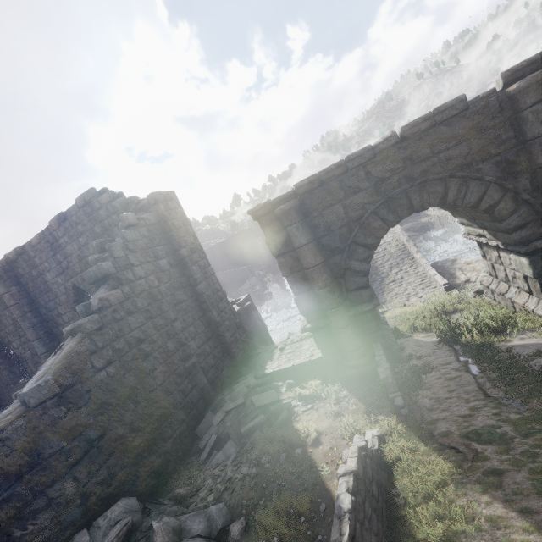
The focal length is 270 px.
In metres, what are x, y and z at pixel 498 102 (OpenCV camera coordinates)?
(4.95, -3.66, 5.89)

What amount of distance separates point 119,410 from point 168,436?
1.59 meters

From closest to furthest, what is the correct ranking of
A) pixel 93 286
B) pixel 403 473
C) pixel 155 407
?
pixel 403 473, pixel 155 407, pixel 93 286

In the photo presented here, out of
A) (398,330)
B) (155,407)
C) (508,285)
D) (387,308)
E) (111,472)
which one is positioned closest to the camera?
(111,472)

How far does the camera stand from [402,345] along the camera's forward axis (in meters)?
8.25

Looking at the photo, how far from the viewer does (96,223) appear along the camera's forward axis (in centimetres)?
1094

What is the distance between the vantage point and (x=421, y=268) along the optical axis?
1675cm

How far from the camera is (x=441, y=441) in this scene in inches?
167

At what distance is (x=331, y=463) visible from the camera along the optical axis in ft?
16.8

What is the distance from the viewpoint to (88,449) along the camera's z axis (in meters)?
5.52

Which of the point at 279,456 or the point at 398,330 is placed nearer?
the point at 279,456

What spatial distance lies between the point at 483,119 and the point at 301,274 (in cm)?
546

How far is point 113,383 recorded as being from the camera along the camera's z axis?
253 inches

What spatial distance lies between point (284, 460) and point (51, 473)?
4.33m

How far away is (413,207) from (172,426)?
8.43m

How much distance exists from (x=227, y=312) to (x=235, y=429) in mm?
4697

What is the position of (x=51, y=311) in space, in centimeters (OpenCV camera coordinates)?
(-1081, 198, 1333)

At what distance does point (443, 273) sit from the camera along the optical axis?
624 inches

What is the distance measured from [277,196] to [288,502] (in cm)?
652

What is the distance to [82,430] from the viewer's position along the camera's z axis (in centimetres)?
553

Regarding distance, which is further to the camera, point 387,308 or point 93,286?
point 387,308

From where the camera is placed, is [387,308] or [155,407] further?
[387,308]

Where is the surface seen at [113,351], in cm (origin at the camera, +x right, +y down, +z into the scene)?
(-392, 198, 672)
